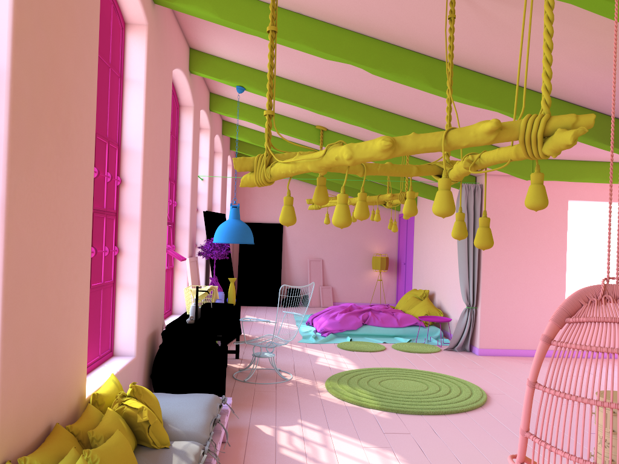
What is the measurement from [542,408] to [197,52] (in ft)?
19.2

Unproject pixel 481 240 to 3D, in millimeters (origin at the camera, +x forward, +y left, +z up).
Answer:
(2818, -904, -14)

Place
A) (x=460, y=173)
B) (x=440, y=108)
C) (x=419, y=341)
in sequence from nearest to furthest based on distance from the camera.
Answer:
(x=460, y=173) < (x=440, y=108) < (x=419, y=341)

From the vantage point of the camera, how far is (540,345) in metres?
2.36

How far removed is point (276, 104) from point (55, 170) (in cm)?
571

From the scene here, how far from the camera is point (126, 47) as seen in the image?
4642 millimetres

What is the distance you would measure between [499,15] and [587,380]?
269cm

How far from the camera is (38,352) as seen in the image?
2689 millimetres

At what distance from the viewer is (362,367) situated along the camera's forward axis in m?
7.57

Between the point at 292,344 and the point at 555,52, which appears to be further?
the point at 292,344

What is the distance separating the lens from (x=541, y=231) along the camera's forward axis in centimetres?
873

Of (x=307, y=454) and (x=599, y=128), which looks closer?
(x=307, y=454)

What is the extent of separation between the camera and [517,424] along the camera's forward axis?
5.34m

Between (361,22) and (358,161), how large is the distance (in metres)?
2.51

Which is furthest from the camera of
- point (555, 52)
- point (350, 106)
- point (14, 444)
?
point (350, 106)

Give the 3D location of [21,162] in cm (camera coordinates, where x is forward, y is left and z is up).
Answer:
(244, 131, 35)

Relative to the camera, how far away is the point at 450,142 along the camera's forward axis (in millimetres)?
2376

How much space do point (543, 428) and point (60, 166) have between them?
489cm

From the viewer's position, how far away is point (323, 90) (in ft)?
22.3

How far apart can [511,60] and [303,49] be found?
180 centimetres

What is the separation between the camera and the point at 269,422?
5.15 meters

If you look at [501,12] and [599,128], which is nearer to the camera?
[501,12]

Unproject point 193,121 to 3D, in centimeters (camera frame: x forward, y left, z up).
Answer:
(725, 157, 158)
